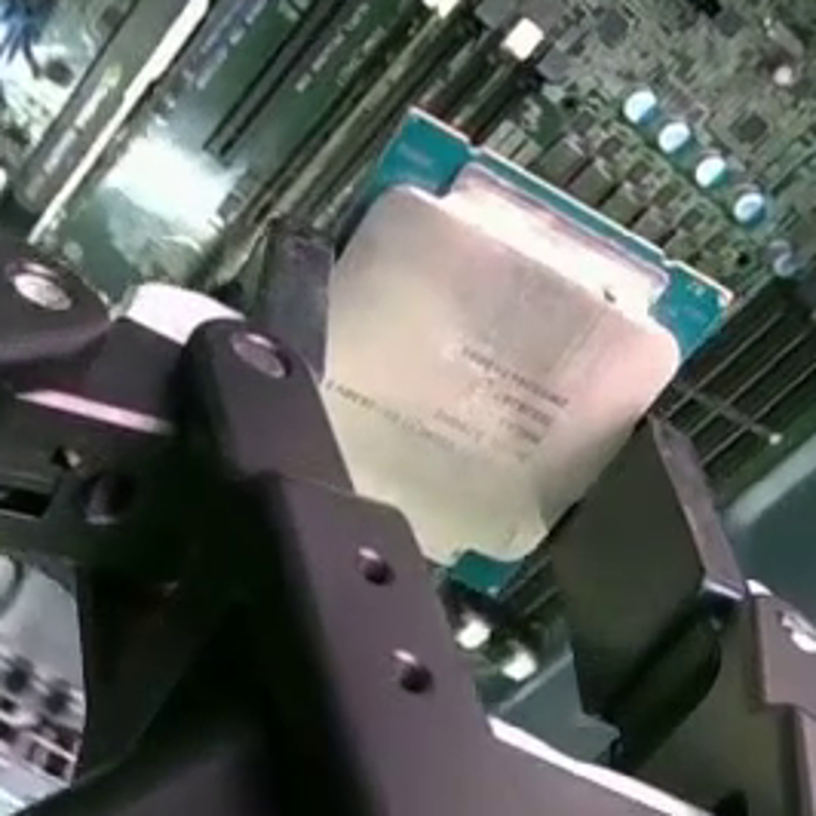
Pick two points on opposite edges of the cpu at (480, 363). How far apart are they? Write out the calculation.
True size: about 4.3 cm
Edges: (331, 272), (619, 449)
Apparent size = sqrt((619 - 331)^2 + (449 - 272)^2) = 338 px
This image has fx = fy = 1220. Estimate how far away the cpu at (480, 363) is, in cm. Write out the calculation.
Distance from the camera = focal length * true size / apparent size = 1220 * 4.3 / 338 = 15.5 cm
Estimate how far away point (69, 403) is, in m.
0.106
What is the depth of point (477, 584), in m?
0.169
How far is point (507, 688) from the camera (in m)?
0.417
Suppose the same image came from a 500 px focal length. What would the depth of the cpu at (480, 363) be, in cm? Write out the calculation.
Distance from the camera = focal length * true size / apparent size = 500 * 4.3 / 338 = 6.4 cm
